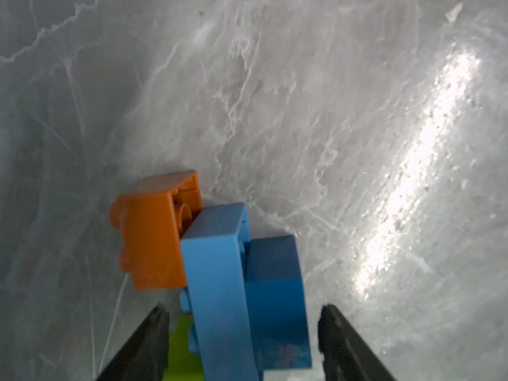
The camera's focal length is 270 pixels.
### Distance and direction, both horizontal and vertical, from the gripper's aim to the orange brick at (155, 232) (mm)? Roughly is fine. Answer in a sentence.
The gripper is lined up with the orange brick at (155, 232) once it moves 30 mm to the left and 32 mm up.

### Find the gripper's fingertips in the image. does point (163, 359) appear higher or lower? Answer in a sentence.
In the image, point (163, 359) appears lower than the gripper's fingertips.

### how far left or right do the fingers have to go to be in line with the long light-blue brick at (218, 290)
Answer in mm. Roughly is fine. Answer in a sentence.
Measured left/right from the fingertips, the long light-blue brick at (218, 290) sits 10 mm to the left.

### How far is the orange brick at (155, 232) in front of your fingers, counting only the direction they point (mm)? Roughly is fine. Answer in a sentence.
The remaining forward travel before the fingers are even with the orange brick at (155, 232) is 6 mm.

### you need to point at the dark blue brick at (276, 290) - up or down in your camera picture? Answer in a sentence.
In the camera picture, the vertical way to aim at the dark blue brick at (276, 290) is up.

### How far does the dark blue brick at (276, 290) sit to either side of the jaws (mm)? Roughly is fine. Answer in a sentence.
The arm's lateral step to align the jaws with the dark blue brick at (276, 290) is 9 mm to the right.

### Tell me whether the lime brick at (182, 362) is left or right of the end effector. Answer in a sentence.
Relative to the gripper, the lime brick at (182, 362) is on the left.

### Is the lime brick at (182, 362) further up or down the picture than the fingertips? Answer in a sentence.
The lime brick at (182, 362) is further down in the picture.

